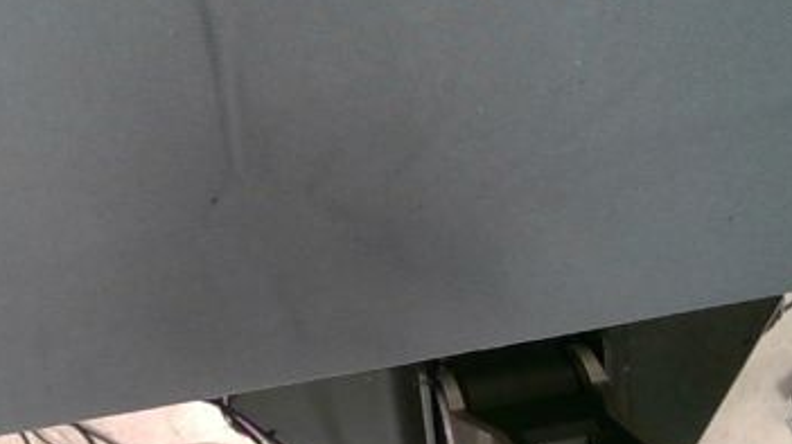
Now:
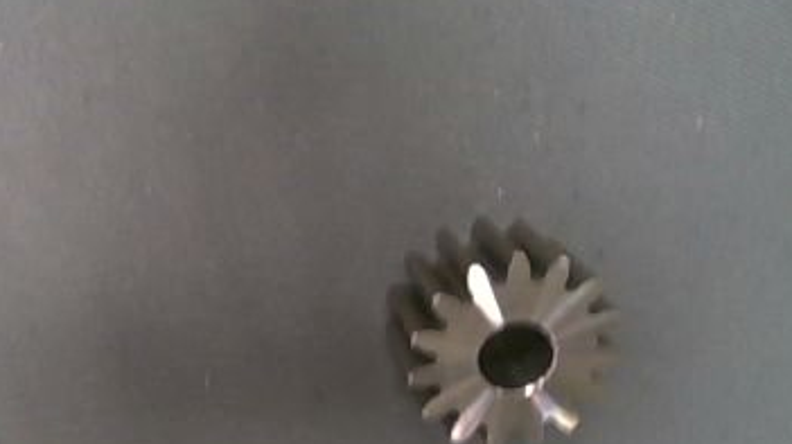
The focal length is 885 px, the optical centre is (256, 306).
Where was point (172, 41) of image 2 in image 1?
out of view
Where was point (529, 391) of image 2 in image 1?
out of view
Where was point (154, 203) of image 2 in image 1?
out of view
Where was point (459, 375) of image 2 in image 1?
out of view
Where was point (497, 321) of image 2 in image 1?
out of view
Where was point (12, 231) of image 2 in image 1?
out of view
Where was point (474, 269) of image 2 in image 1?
out of view
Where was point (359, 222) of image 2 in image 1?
out of view
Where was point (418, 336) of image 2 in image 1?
out of view
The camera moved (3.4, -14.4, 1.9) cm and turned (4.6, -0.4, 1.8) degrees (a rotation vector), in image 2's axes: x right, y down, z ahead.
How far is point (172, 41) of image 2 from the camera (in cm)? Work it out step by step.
Same point in image 1: out of view, so can't triangulate
Depth ≈ 17.3 cm
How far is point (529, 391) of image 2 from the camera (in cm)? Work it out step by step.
Same point in image 1: out of view, so can't triangulate
Depth ≈ 17.5 cm
